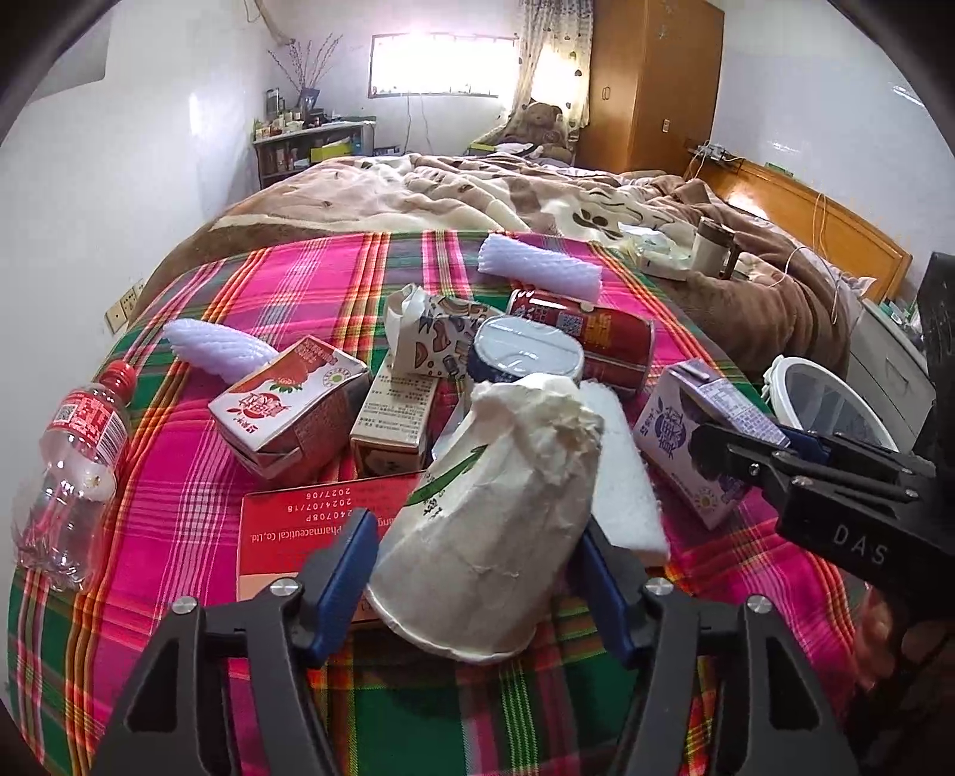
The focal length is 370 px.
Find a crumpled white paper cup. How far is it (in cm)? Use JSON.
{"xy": [496, 526], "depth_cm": 8.9}
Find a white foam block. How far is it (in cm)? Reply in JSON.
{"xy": [619, 473], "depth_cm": 15.0}
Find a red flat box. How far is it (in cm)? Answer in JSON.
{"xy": [299, 532], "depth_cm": 12.6}
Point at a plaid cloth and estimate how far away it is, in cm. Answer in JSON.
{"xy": [178, 478], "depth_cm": 15.0}
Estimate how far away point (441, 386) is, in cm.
17.1
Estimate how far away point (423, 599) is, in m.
0.092
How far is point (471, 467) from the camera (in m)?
0.098
